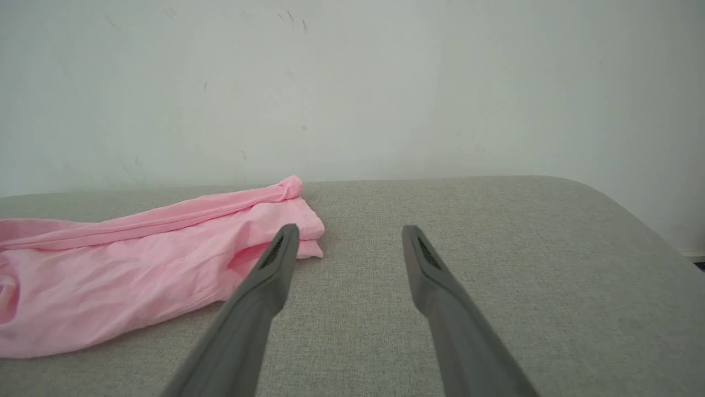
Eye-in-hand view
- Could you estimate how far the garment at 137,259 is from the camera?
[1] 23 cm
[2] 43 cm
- 1
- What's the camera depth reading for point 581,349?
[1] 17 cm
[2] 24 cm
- 1
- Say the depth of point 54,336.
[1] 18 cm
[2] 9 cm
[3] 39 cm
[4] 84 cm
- 1
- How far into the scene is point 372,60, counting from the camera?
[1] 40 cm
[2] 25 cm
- 1
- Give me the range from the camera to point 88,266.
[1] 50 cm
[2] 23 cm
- 2
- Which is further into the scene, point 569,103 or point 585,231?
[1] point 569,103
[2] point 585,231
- 1
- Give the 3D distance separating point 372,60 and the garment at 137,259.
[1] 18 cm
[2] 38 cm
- 2
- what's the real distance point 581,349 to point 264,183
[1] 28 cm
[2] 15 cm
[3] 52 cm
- 3
